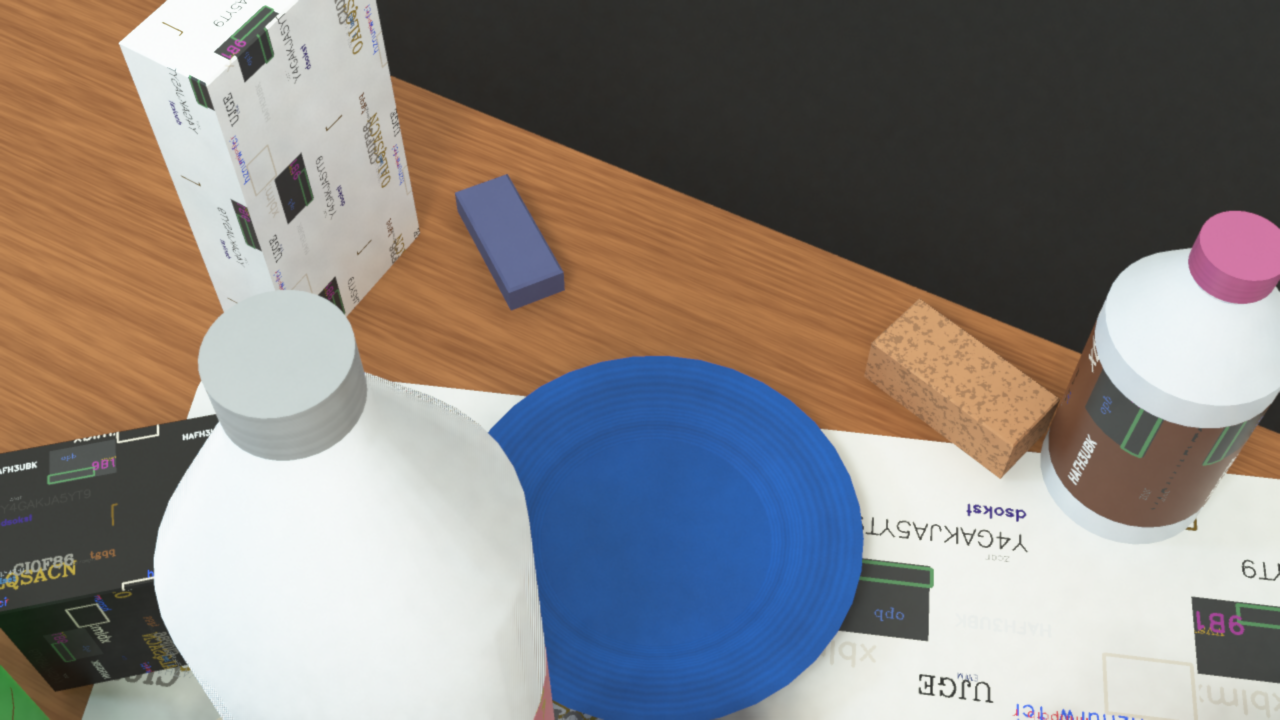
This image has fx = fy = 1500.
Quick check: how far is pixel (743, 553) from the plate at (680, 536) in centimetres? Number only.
2.6
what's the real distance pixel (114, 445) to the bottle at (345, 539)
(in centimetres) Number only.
28.0
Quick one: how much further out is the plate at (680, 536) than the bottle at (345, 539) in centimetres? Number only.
30.1
